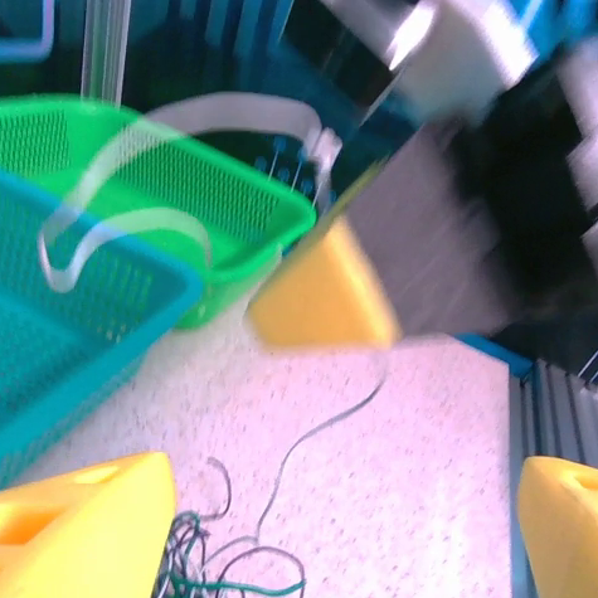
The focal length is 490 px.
Prompt: Would the gripper still be short of the teal basket at (29, 355) after advancing 10cm in the direction it points? Yes or no?
Response: Yes.

Prompt: Estimate the left/right move needed to align the gripper with the teal basket at (29, 355). [centimeters]
Response: 26 left

